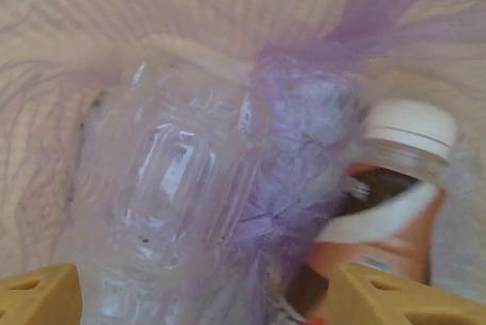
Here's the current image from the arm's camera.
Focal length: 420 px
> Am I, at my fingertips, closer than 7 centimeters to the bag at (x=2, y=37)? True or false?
False
